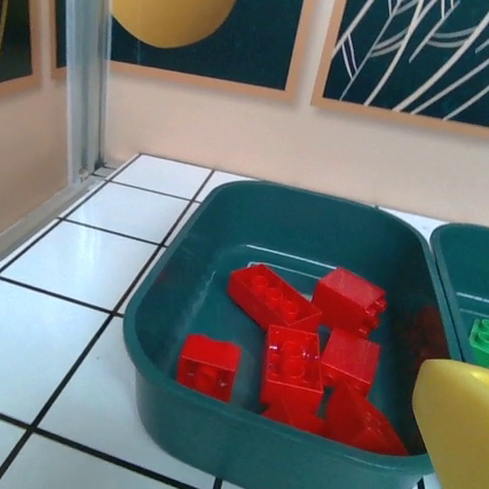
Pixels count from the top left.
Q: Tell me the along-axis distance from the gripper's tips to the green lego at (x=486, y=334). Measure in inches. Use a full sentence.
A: Along where the gripper points, the separation between its tips and the green lego at (x=486, y=334) is 5.7 in.
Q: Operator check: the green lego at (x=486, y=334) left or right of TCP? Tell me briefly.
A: The green lego at (x=486, y=334) lies to the gripper's right.
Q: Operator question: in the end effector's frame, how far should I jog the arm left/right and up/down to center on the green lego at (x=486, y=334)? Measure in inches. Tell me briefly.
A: It's 7.1 in to the right and 4.5 in down.
